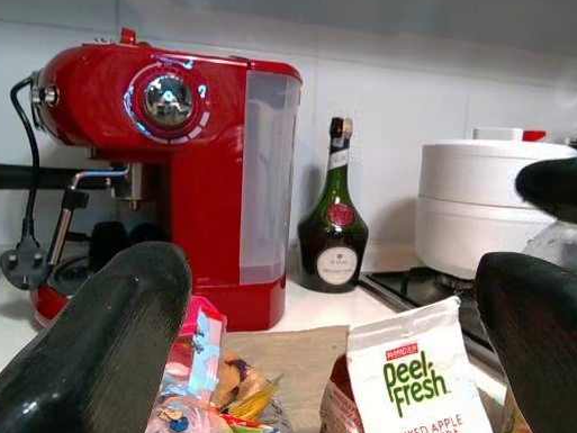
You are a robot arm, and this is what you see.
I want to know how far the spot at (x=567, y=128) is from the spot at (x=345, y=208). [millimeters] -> Approximately 550 mm
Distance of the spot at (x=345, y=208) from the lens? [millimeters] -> Approximately 623 mm
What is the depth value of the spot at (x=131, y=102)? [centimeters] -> Approximately 40.9 cm
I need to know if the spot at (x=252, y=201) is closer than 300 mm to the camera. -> No
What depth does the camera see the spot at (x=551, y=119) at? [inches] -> Approximately 34.0 in
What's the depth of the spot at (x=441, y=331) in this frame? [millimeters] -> Approximately 220 mm
